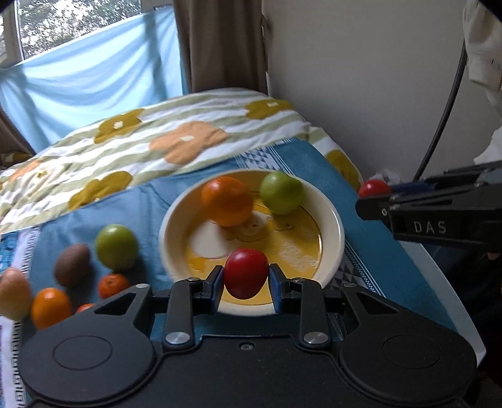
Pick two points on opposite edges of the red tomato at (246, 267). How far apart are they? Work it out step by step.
Actual span ≈ 3.2 cm
Edge pixels: (246, 248), (246, 299)
Span in pixels = 299 − 248 = 51 px
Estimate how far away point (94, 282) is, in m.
0.24
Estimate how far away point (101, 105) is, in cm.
120.1
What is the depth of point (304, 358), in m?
0.05
